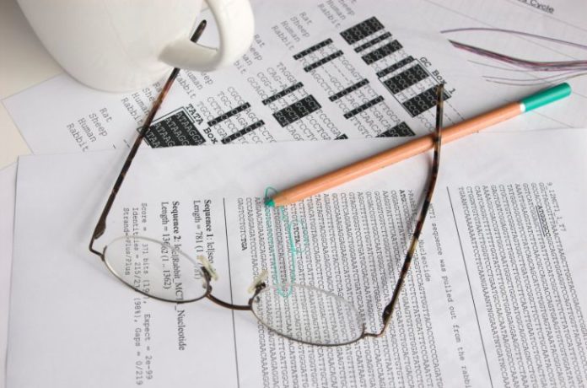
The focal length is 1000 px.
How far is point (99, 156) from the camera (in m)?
0.468
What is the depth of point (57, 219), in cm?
45.4
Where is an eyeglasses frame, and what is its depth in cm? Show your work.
Location: (261, 286)
Edge pixels: (107, 200), (421, 230)
Span in the image = sqrt((421 - 107)^2 + (230 - 200)^2) = 315 px
Real span ≈ 14.5 cm
Depth = focal length * real span / span in the image = 1000 * 14.5 / 315 = 46.0 cm
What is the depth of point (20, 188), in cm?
45.7
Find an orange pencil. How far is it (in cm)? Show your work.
Location: (417, 146)
Edge pixels: (266, 204), (569, 88)
Span in the image = sqrt((569 - 266)^2 + (204 - 88)^2) = 324 px
Real span ≈ 15.6 cm
Depth = focal length * real span / span in the image = 1000 * 15.6 / 324 = 48.1 cm
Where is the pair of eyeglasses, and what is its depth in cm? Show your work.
Location: (266, 299)
Edge pixels: (89, 244), (398, 292)
Span in the image = sqrt((398 - 89)^2 + (292 - 244)^2) = 313 px
Real span ≈ 14.0 cm
Depth = focal length * real span / span in the image = 1000 * 14.0 / 313 = 44.7 cm
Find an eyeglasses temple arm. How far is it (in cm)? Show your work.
Location: (421, 216)
Edge pixels: (382, 334), (443, 84)
Span in the image = sqrt((443 - 382)^2 + (334 - 84)^2) = 257 px
Real span ≈ 11.8 cm
Depth = focal length * real span / span in the image = 1000 * 11.8 / 257 = 45.9 cm
